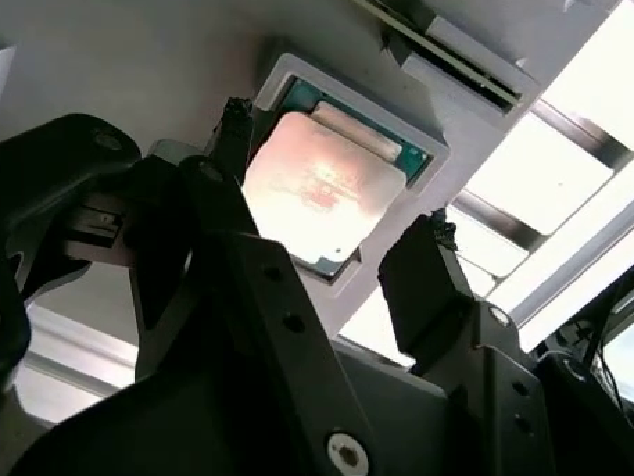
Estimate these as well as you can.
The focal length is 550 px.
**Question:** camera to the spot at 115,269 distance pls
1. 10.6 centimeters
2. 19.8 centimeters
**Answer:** 2

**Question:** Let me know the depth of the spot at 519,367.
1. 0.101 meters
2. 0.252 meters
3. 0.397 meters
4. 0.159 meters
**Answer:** 1

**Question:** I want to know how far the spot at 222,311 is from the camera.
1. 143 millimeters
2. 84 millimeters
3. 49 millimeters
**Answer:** 2

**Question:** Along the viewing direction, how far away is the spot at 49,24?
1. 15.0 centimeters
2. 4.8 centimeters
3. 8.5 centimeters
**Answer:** 1

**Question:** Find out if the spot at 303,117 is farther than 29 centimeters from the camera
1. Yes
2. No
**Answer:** 2

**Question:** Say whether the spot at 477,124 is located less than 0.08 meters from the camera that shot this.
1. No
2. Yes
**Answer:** 1

